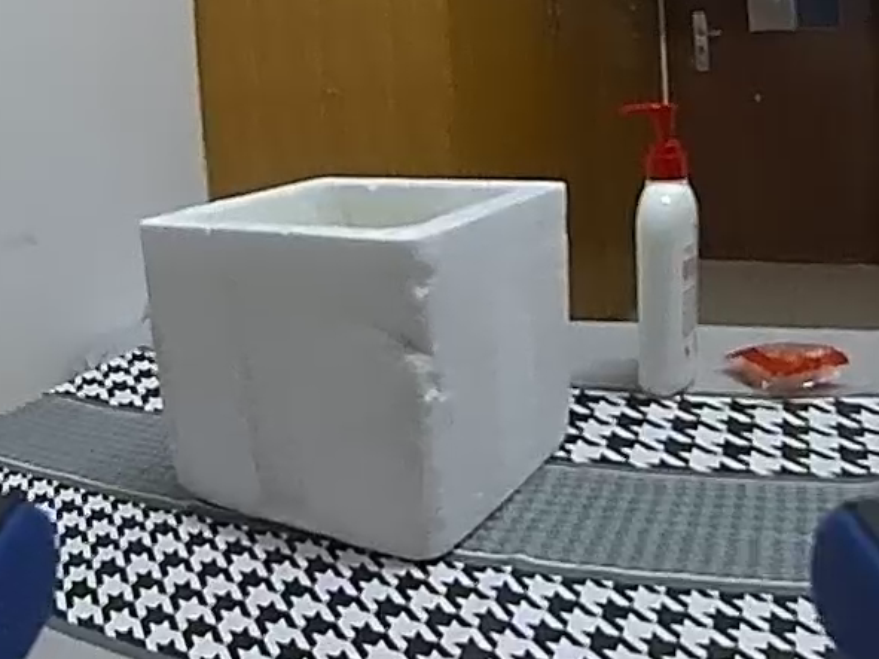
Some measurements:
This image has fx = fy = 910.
[request] Would turning the camera to the right make the small red packet near (772, 366) drift toward the edge of the frame?
Options: yes | no
[reply] no
[request] Does dragging the small red packet near (772, 366) leftward take it away from the middle of the image?
Options: yes | no
[reply] no
